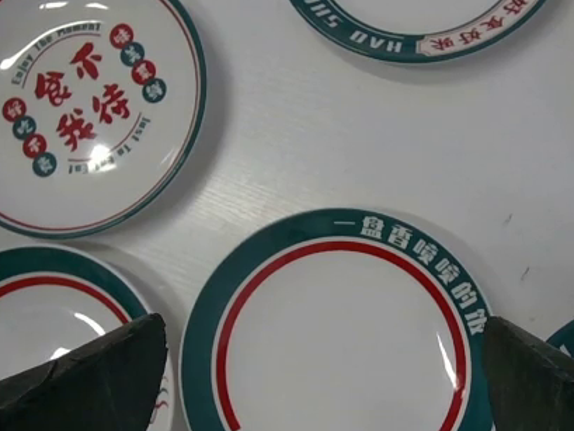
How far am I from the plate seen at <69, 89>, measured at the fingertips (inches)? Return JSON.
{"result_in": 13.4}
